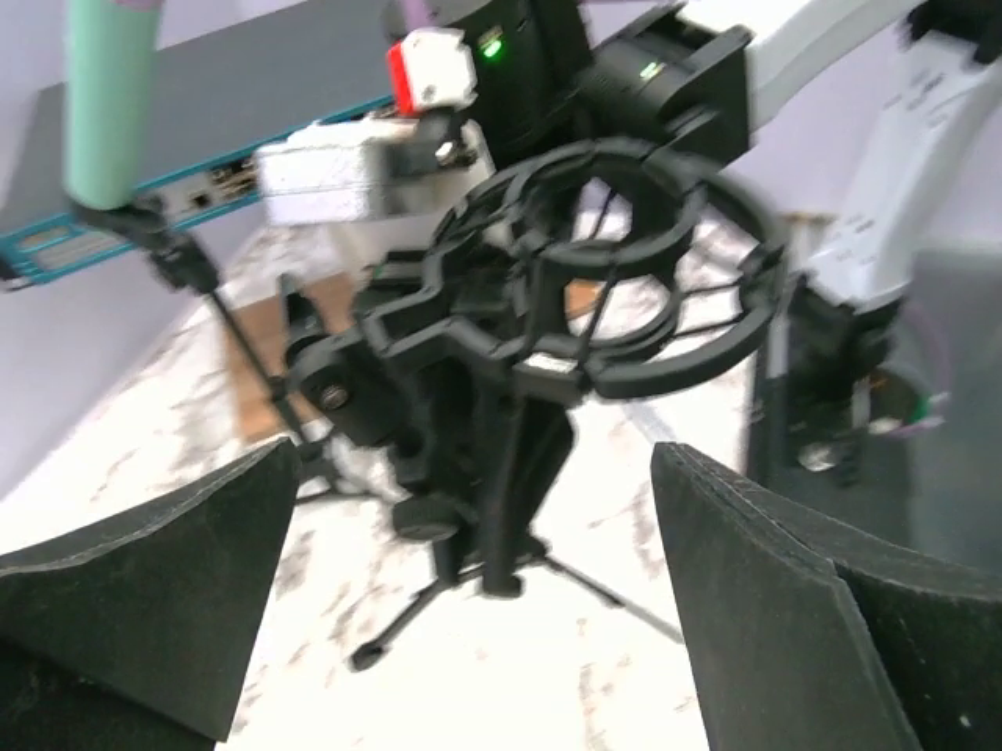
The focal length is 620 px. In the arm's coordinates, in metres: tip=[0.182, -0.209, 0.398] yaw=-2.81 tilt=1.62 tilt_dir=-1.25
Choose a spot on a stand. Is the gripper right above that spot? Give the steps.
Stand: at (176, 254)
Where the gripper would land: below the picture
Error right in the picture ≈ -0.199 m
Error up in the picture ≈ 0.217 m
Picture right, in the arm's axes = (cos(yaw), sin(yaw)) = (cos(-2.81), sin(-2.81)) = (-0.946, -0.326)
Picture up, in the arm's axes = (-sin(yaw), cos(yaw)) = (0.326, -0.946)
Move = error right × picture right + error up × picture up = -0.199 × (-0.946, -0.326) + 0.217 × (0.326, -0.946) = (0.259, -0.140) m
Target = tip + move = (0.182, -0.209) + (0.259, -0.140) = (0.441, -0.349) m
Length of the move = √(0.259² + (-0.140)²) = 0.294 m
Lined up (within 0.02 m)? 0.294 ≥ 0.02, so no
